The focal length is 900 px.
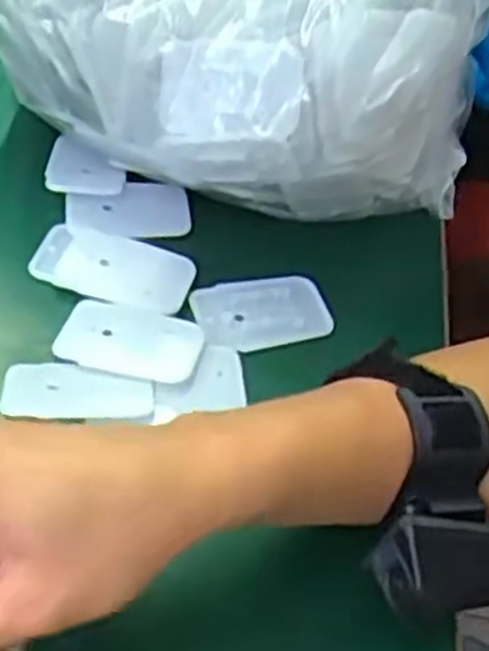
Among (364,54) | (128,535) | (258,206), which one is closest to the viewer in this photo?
(128,535)

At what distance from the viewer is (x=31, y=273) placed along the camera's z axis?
1.518ft

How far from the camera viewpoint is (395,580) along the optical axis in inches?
13.11

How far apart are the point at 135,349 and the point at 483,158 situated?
631mm

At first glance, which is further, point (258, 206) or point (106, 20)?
point (258, 206)

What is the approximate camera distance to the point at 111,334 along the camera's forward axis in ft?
1.443

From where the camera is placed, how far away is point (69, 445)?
0.952 ft

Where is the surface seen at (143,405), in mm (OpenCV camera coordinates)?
(-46, 36, 407)

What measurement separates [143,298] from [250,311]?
0.056 m

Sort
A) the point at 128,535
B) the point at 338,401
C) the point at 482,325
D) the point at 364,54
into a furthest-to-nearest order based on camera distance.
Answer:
the point at 482,325, the point at 364,54, the point at 338,401, the point at 128,535

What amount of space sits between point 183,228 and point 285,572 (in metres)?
0.202

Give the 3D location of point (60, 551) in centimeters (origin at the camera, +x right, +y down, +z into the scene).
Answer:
(-5.6, 6.9, 27.2)

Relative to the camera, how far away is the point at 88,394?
1.344 ft

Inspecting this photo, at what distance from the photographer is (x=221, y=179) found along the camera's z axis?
45.1cm

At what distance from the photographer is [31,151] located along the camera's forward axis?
53.1cm

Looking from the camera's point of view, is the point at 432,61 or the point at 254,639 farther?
the point at 432,61

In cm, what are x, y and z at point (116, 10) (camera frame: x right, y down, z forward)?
(-6.0, -15.0, 41.9)

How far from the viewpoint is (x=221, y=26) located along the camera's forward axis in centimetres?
41.8

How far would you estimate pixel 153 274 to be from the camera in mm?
468

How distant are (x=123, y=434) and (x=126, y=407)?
0.332 ft

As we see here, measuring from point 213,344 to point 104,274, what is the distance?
0.232 ft

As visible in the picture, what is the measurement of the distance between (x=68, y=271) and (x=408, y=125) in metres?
0.188
